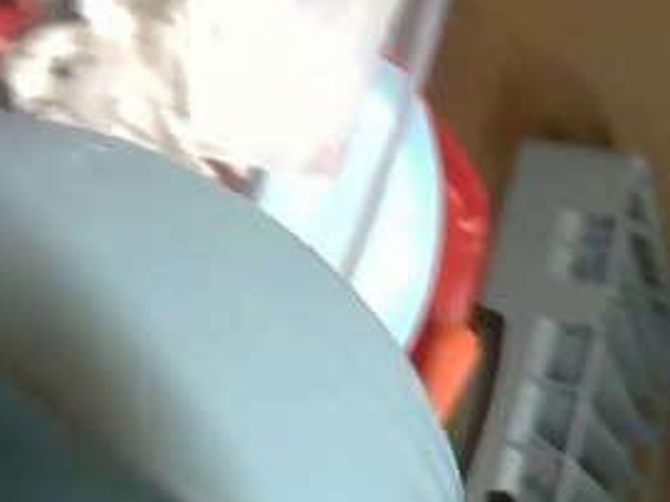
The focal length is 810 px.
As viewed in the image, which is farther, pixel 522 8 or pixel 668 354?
pixel 668 354

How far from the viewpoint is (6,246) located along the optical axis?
71 millimetres

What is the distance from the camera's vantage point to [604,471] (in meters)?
0.76

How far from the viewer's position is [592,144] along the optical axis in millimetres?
740

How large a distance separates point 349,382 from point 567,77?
2.095 ft

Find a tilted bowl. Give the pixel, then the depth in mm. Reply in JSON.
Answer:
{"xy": [174, 367], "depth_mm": 69}

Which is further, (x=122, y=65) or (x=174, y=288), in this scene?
(x=122, y=65)

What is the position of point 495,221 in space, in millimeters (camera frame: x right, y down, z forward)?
(135, -25, 659)

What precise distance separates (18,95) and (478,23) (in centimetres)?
40.1

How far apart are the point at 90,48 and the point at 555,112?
538 mm

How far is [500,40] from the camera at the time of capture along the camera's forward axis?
62.0cm

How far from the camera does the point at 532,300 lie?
625 millimetres

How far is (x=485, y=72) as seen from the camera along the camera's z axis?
0.60 meters

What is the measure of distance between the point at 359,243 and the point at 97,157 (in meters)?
0.18

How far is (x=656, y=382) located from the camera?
927 millimetres

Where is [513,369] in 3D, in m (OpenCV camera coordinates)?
(0.139, 0.092, 0.610)

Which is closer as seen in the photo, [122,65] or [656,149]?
[122,65]

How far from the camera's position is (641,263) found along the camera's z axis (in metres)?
0.78
